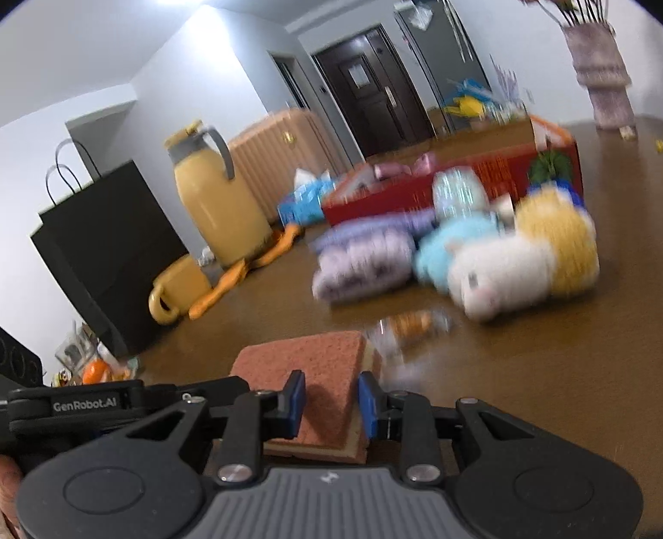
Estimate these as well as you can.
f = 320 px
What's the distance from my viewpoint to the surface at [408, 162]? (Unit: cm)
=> approximately 54.1 cm
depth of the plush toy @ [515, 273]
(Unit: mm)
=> approximately 180 mm
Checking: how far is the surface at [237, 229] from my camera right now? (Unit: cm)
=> approximately 63.2 cm
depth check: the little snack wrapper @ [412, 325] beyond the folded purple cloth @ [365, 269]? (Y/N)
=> N
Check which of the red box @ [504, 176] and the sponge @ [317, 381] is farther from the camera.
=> the red box
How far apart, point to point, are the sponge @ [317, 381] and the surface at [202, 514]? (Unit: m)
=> approximately 0.101 m
